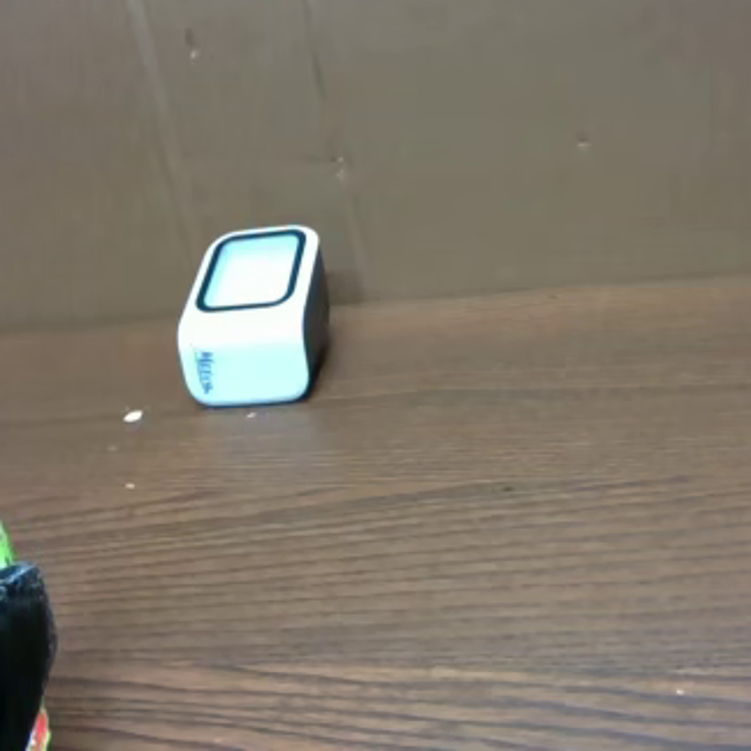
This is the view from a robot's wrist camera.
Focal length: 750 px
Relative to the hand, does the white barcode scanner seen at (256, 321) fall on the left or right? My answer: left.
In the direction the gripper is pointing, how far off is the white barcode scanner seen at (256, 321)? Something like 38.6 centimeters.
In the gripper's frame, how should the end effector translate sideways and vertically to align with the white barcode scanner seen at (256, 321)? Move 10.5 centimeters left and 13.1 centimeters down.
